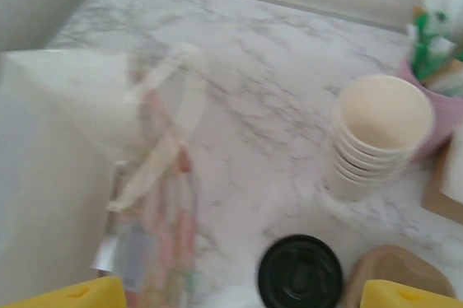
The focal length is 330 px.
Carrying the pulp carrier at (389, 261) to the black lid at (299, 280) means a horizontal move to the left in the frame.
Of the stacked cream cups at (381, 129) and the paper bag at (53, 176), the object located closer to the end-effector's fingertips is the stacked cream cups.
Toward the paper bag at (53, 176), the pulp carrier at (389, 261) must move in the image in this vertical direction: up.
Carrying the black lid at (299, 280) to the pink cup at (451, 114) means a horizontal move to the right in the frame.
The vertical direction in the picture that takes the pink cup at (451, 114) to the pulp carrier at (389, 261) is down.
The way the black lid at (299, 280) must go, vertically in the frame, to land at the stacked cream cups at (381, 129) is up.
